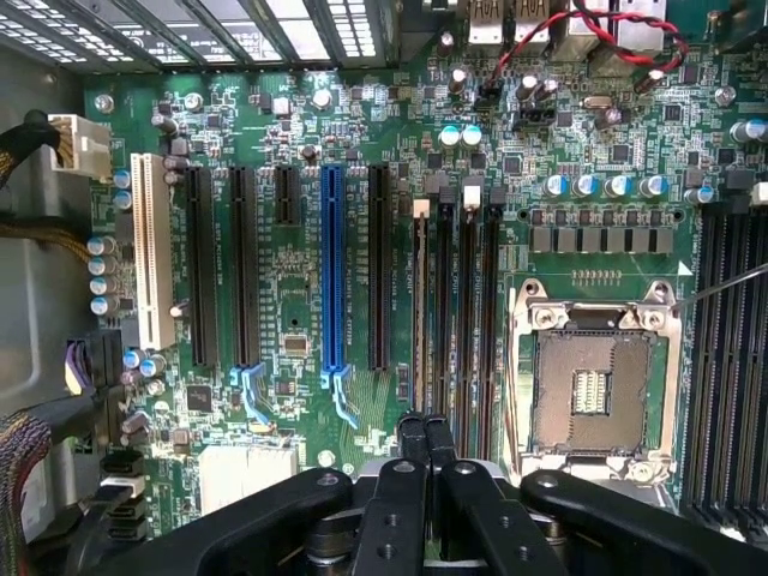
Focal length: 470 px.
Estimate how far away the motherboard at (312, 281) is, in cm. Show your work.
Real size ≈ 26.9 cm
Edge pixels: (95, 292), (698, 262)
Size in the image = √((698 − 95)² + (292 − 262)²) = 604 px
Distance = focal length × real size ÷ size in the image = 470 × 26.9 ÷ 604 = 20.9 cm
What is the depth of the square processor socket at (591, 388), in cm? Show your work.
Real size ≈ 5.5 cm
Edge pixels: (588, 453), (594, 333)
Size in the image = √((594 − 588)² + (453 − 333)²) = 120 px
Distance = focal length × real size ÷ size in the image = 470 × 5.5 ÷ 120 = 21.5 cm
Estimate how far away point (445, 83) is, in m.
0.204
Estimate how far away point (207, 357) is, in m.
0.215
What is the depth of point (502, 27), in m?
0.187
